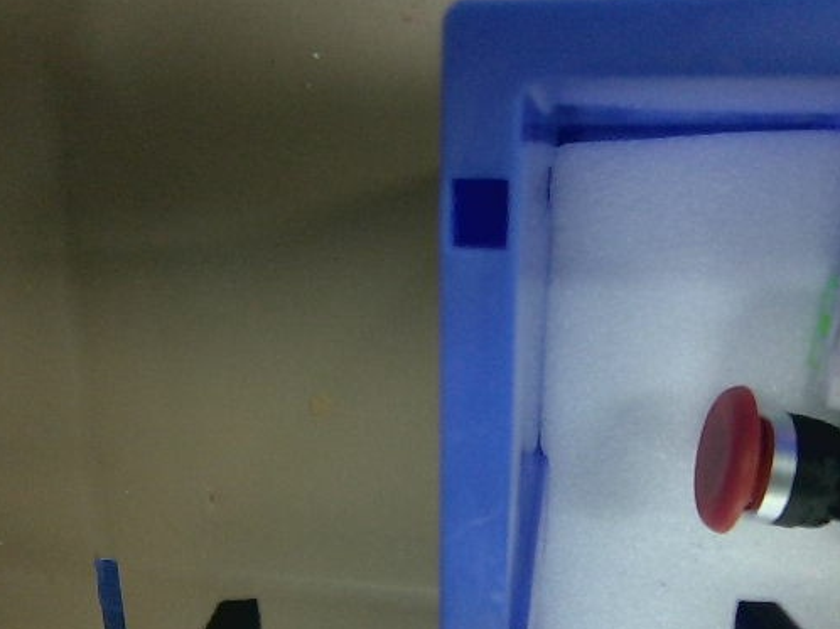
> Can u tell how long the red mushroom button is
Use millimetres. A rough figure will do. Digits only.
37
